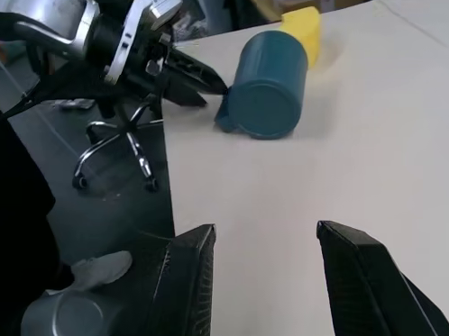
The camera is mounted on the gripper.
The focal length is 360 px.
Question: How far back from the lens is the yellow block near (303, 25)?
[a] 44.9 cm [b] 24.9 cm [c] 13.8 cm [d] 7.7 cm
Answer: a

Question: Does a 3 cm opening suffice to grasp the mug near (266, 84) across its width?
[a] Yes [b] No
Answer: b

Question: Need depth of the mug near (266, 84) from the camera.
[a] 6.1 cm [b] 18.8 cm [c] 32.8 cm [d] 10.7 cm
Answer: c

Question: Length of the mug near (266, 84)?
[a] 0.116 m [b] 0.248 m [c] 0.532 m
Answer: a

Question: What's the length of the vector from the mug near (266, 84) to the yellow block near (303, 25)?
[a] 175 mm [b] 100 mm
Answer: a

